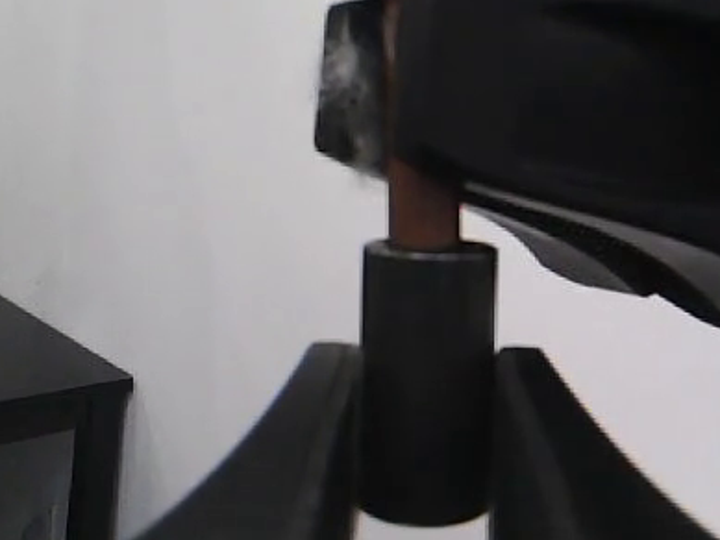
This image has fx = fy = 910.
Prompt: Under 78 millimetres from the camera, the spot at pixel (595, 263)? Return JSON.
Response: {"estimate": false}

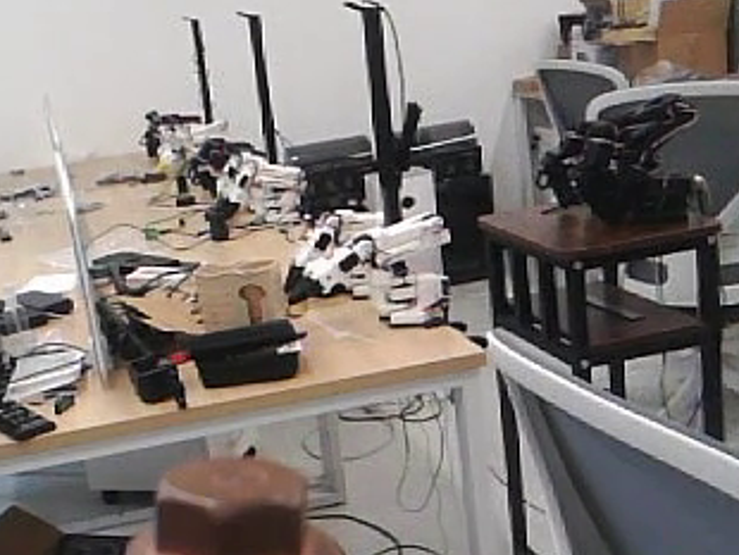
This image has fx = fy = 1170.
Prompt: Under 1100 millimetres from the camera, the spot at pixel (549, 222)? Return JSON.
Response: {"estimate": false}

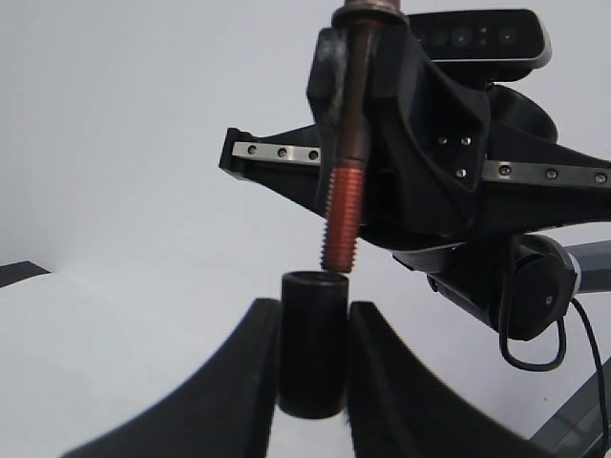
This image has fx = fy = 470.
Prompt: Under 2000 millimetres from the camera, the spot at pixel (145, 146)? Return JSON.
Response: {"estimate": true}

